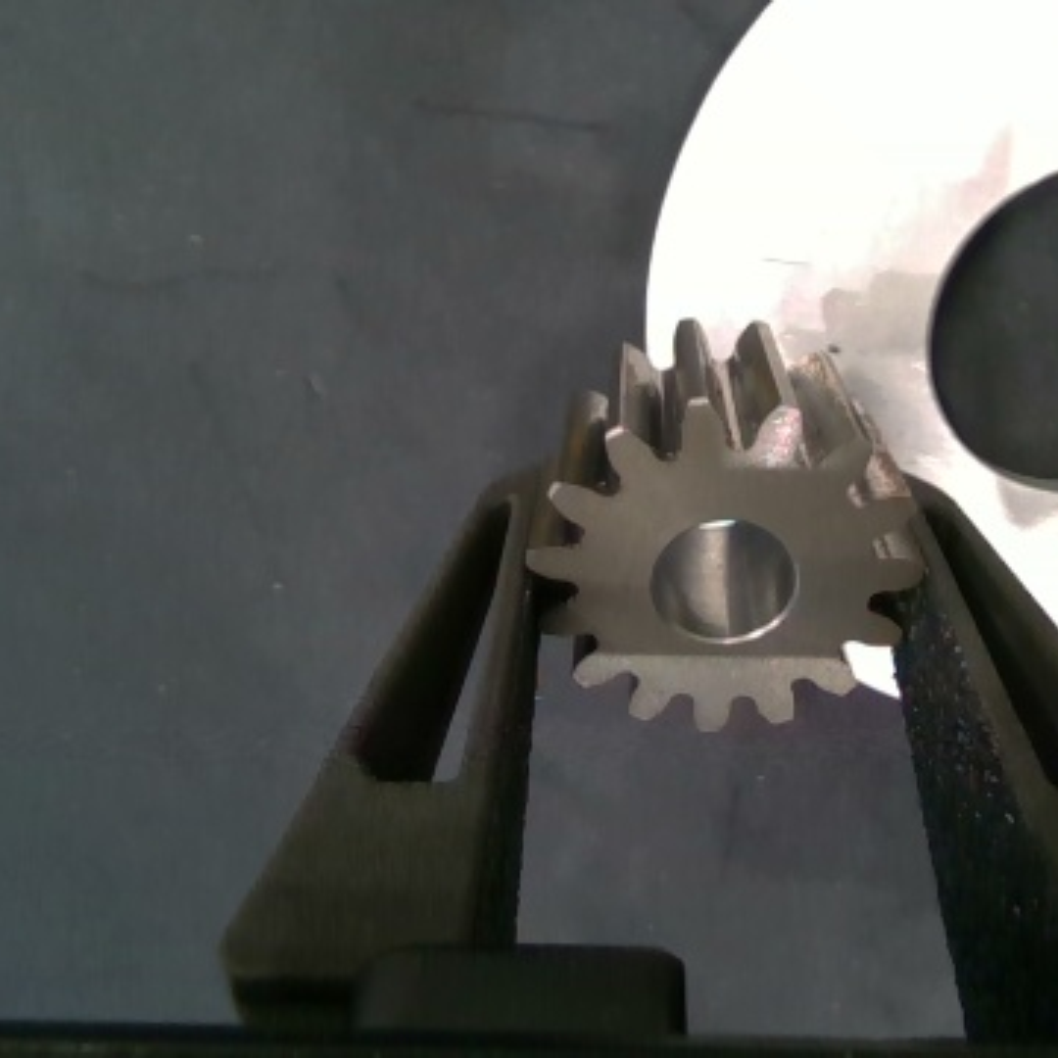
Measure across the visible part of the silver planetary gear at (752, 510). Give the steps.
True size ≈ 4.8 cm
Edge pixels: (648, 715), (829, 359)
Size in pixels = √((829 - 648)² + (715 - 359)²) = 399 px
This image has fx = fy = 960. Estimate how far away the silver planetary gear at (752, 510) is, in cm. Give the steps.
Depth = focal length × true size / size in pixels = 960 × 4.8 / 399 = 11.5 cm
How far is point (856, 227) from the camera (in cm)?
14.4
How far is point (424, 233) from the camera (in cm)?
15.4
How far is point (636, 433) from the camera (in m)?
0.096
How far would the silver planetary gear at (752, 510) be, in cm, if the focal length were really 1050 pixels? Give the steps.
Depth = focal length × true size / size in pixels = 1050 × 4.8 / 399 = 12.6 cm
